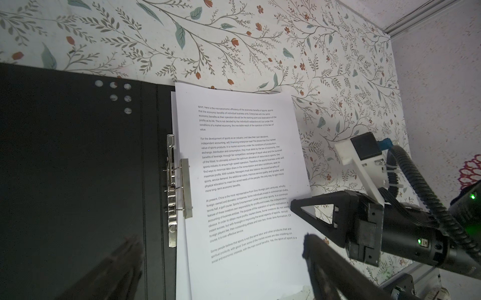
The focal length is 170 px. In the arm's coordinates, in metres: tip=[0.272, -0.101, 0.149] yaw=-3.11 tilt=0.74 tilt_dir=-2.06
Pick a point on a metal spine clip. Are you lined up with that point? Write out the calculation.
Metal spine clip: pixel (183, 168)
Going straight down, the gripper lands at: (182, 209)
Offset right in the image ≈ -0.003 m
Offset up in the image ≈ 0.047 m
Image right, in the arm's axes = (cos(yaw), sin(yaw)) = (cos(-3.11), sin(-3.11)) = (-1.000, -0.032)
Image up, in the arm's axes = (-sin(yaw), cos(yaw)) = (0.032, -1.000)
Move = offset right × image right + offset up × image up = -0.003 × (-1.000, -0.032) + 0.047 × (0.032, -1.000) = (0.005, -0.047) m
Target = tip + move = (0.272, -0.101) + (0.005, -0.047) = (0.277, -0.148) m
Distance to move = √(0.005² + (-0.047)²) = 0.047 m
Lined up (within 0.02 m)? 0.047 ≥ 0.02, so no
